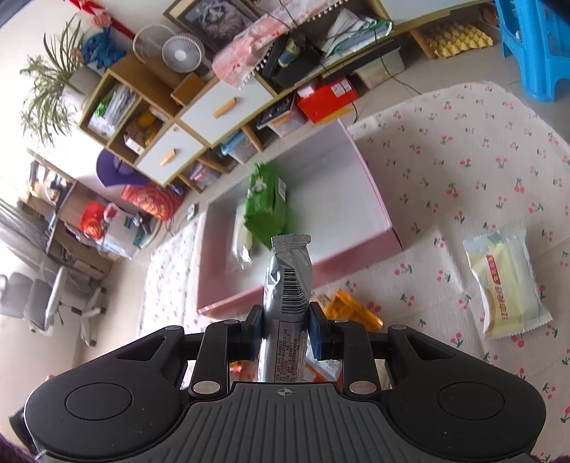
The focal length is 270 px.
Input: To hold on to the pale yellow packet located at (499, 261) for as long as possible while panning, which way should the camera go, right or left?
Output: right
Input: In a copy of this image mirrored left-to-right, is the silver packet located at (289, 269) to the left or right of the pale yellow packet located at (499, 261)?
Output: right
